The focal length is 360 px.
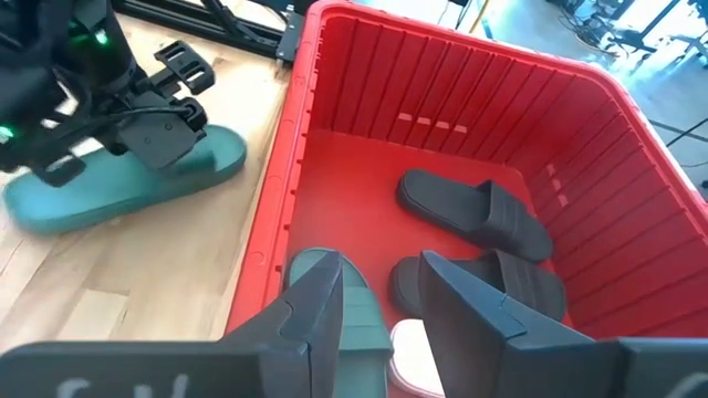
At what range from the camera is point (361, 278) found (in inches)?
16.24

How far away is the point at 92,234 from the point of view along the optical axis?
402mm

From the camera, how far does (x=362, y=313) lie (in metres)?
0.36

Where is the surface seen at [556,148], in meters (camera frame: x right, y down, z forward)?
(0.318, -0.082, 0.554)

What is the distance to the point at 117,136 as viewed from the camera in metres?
0.32

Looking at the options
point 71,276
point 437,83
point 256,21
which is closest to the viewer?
point 71,276

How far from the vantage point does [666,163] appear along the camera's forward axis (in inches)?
15.45

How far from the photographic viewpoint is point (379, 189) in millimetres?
546

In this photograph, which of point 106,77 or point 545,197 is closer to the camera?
point 106,77

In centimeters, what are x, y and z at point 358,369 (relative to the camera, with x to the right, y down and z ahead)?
(0.7, 15.6, 33.3)

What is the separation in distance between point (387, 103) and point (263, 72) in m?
0.26

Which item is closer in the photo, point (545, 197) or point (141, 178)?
point (141, 178)

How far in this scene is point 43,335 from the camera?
1.103 feet

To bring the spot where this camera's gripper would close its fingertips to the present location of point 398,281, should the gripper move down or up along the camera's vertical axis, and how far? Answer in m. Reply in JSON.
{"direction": "down", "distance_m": 0.075}

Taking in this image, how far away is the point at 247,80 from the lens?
635 millimetres

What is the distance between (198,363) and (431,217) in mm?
495

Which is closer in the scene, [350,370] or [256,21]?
[350,370]

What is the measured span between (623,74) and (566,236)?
151.51 inches

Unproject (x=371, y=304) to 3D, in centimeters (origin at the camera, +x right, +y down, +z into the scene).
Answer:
(2.0, 10.6, 37.1)

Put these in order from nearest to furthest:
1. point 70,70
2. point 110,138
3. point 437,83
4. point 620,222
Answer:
1. point 70,70
2. point 110,138
3. point 620,222
4. point 437,83

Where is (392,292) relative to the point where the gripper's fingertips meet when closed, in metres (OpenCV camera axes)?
(0.038, 0.090, 0.323)

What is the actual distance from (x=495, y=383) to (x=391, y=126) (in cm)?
54.4

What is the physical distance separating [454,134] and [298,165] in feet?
1.24

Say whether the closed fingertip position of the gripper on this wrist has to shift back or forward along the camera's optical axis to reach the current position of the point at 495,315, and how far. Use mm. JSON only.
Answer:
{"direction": "back", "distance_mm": 43}

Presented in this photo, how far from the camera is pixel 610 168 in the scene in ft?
1.50

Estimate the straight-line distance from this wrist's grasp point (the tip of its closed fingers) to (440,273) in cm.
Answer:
2.4

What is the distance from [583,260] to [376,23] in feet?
1.35
